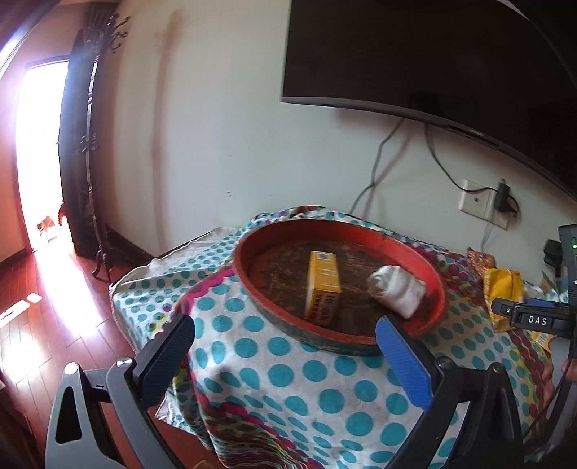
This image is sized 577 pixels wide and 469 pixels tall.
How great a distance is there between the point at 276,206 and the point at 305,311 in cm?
51.2

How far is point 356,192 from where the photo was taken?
0.58 m

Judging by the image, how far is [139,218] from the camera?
3.977 ft

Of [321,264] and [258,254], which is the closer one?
[321,264]

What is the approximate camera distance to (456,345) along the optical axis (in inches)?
8.24

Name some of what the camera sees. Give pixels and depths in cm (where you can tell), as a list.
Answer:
- doorway (40, 155)
- polka-dot cloth (288, 378): 17.9 cm
- yellow box (323, 285): 23.0 cm
- TV (432, 54)
- round red tray (437, 285): 28.1 cm
- yellow packet (503, 288)

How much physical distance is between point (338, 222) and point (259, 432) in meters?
0.43

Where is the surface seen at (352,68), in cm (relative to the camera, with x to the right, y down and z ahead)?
(15.4, -41.4, 36.6)

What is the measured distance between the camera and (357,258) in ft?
1.33

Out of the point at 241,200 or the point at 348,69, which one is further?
the point at 241,200

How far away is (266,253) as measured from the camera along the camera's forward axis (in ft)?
1.27

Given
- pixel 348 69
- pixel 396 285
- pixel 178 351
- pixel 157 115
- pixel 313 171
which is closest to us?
pixel 178 351

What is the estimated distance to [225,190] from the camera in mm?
796

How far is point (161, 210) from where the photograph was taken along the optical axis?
1056 mm

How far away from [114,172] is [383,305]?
1858 millimetres

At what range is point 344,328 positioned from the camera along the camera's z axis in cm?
24.3

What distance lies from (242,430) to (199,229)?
84.5cm

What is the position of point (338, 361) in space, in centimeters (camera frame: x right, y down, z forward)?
(5.4, 11.4, 20.0)
